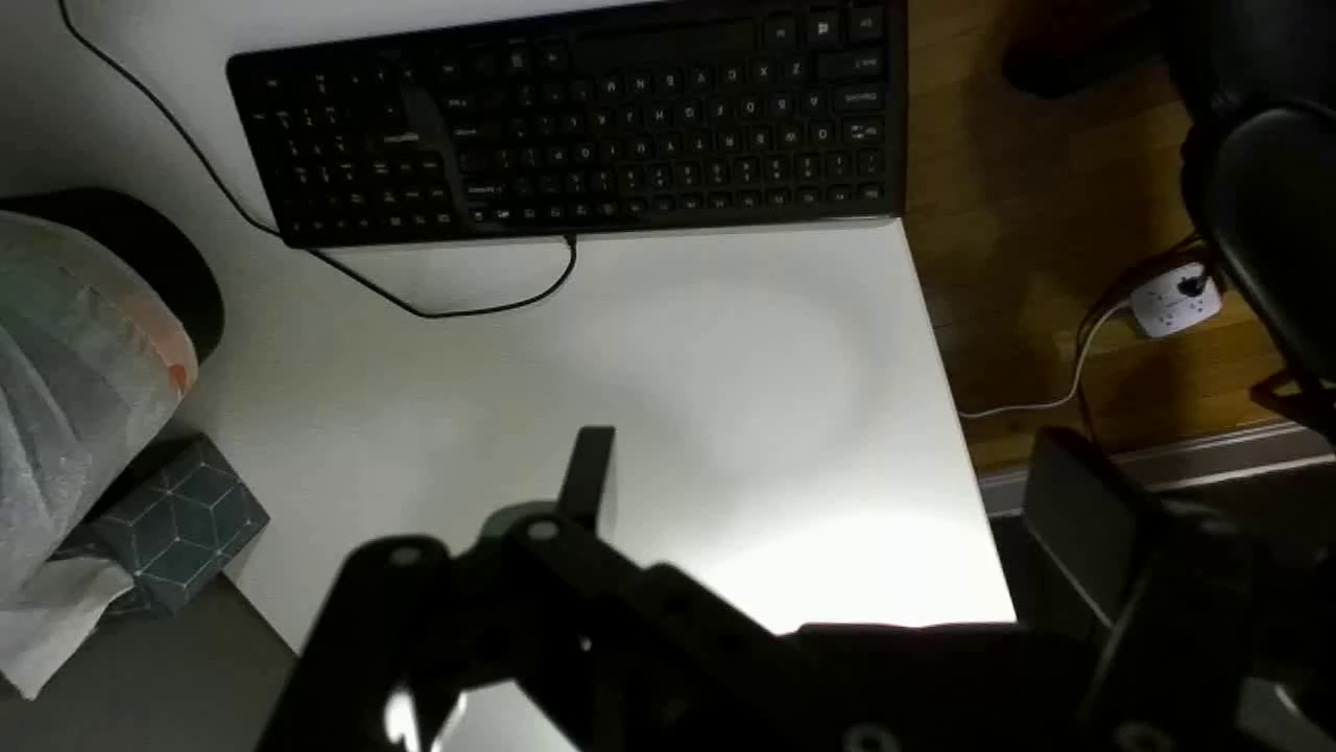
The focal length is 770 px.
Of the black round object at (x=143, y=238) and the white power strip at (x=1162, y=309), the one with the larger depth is the white power strip.
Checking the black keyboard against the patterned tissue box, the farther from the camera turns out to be the patterned tissue box.
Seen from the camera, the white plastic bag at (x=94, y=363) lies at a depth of 49 cm.
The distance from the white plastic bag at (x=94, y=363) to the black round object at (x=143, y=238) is 14 cm.
